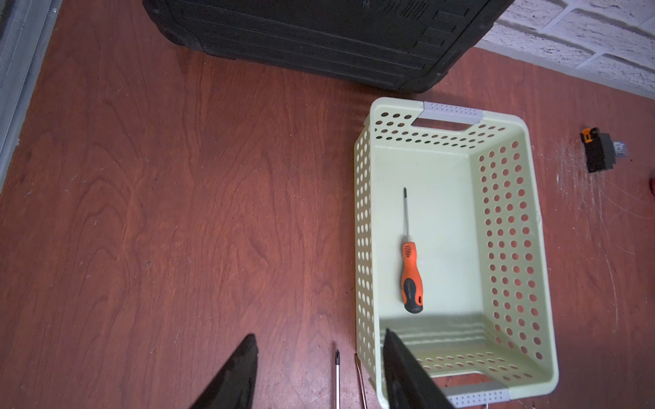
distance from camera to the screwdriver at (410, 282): 293 millimeters
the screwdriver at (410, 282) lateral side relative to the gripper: Right
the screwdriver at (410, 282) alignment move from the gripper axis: Right: 111 millimeters, then down: 125 millimeters
